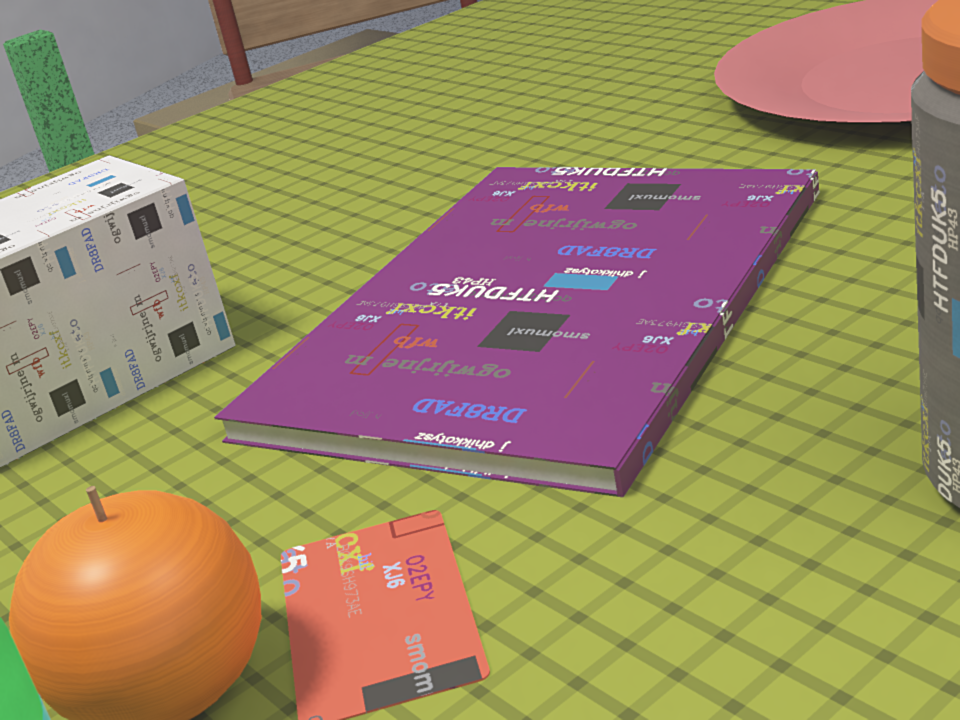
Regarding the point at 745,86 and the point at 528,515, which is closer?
the point at 528,515

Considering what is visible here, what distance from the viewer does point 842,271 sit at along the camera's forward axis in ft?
1.749

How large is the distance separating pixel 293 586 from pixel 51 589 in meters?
0.092

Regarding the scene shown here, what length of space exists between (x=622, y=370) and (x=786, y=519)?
3.75 inches

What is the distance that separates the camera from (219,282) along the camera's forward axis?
643 millimetres

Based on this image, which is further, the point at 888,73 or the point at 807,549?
the point at 888,73

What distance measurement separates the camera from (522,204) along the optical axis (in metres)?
0.627

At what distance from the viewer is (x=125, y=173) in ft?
1.833

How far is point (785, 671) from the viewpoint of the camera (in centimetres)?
34.5

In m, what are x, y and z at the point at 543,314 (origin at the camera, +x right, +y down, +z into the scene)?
(0.025, -0.018, 0.523)

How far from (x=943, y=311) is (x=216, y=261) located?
0.407 m

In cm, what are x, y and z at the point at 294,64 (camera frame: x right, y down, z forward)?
(-43.2, -68.9, 308.1)

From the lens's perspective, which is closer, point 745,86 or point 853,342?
point 853,342

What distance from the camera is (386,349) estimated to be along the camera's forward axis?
20.54 inches

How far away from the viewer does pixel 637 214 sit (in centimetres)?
59.2

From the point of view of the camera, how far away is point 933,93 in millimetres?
336

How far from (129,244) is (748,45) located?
40.0 cm
